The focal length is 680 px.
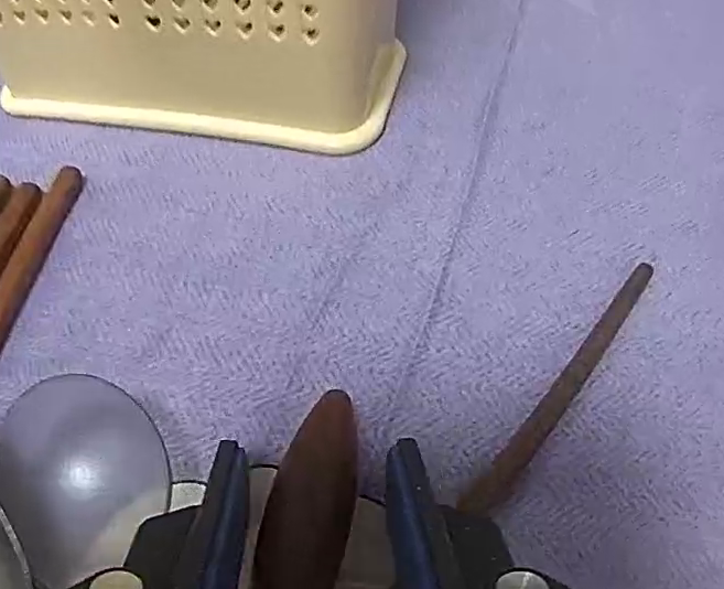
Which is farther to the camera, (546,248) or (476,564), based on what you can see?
(546,248)

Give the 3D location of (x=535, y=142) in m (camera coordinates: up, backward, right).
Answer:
(0.045, -0.193, 0.051)

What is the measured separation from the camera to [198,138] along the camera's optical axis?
0.636ft

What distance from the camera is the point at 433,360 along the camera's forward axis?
149 mm

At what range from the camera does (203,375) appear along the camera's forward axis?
14.6cm

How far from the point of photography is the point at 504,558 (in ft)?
0.28

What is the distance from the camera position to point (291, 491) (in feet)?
0.35

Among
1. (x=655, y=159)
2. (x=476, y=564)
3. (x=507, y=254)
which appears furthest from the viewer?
(x=655, y=159)

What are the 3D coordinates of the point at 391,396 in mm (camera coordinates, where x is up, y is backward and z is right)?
(-22, -143, 6)

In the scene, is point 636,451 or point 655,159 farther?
point 655,159

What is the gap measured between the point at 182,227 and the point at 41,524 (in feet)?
0.29

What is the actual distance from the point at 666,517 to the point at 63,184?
173 millimetres

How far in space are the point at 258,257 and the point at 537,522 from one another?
0.09 meters

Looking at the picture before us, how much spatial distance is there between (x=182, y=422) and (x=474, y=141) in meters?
0.11

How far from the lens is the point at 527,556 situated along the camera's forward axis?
0.12 meters

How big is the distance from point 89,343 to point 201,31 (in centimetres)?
8.6

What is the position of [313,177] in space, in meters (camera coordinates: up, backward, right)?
(0.032, -0.183, -0.013)

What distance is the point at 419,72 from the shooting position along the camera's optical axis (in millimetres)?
213

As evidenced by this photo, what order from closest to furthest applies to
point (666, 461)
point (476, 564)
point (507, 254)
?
point (476, 564)
point (666, 461)
point (507, 254)

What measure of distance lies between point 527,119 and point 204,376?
0.12m

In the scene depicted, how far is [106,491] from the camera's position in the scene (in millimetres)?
114

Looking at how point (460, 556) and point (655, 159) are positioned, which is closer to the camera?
point (460, 556)

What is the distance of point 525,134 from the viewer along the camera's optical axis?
0.642ft
